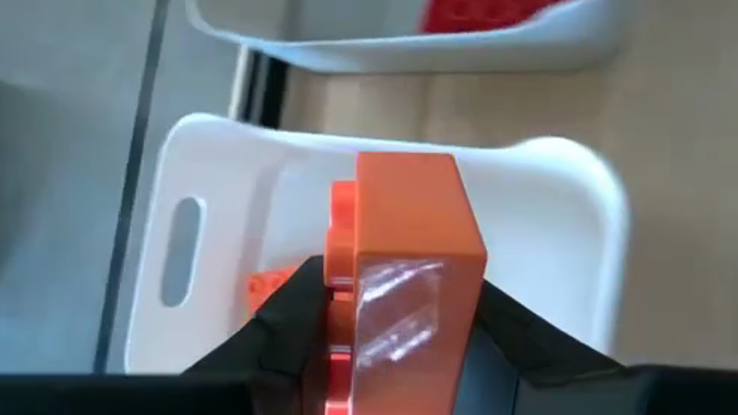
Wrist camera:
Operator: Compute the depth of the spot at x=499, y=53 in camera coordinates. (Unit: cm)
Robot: Roughly 20.2 centimeters
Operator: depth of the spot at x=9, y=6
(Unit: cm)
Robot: Roughly 219.3 centimeters
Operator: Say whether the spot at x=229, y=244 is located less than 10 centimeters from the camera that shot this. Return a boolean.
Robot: False
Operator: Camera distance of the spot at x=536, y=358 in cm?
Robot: Roughly 6.6 centimeters
